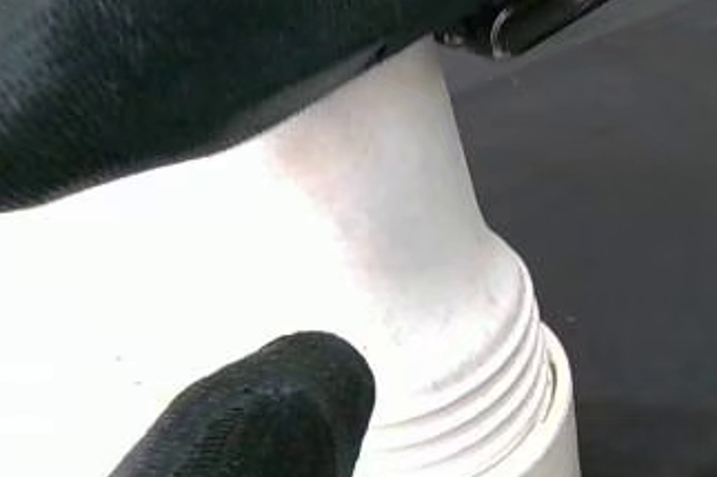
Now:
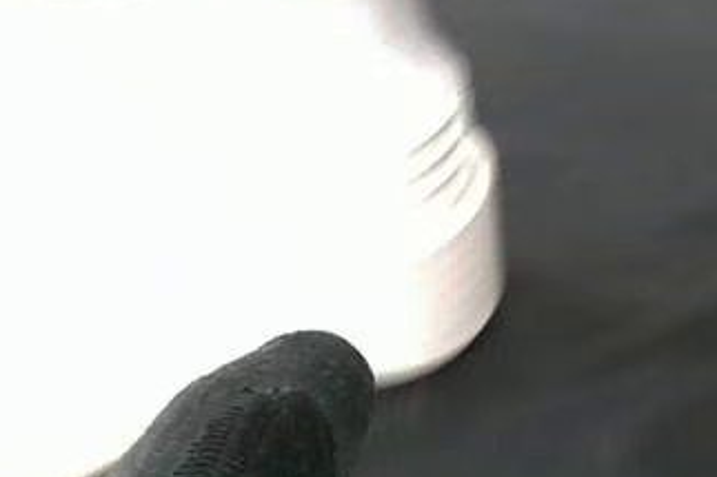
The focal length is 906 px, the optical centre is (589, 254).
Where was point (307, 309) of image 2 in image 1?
hidden
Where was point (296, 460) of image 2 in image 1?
on the gripper
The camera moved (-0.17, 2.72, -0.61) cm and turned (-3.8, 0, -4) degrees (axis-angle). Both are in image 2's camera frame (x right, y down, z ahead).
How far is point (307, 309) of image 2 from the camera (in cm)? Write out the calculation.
Match in image 1: hidden, so can't triangulate
Depth by eye ≈ 23.0 cm
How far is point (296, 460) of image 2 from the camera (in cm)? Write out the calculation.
Match in image 1: it moves with the camera, so can't triangulate
Depth by eye ≈ 8.1 cm
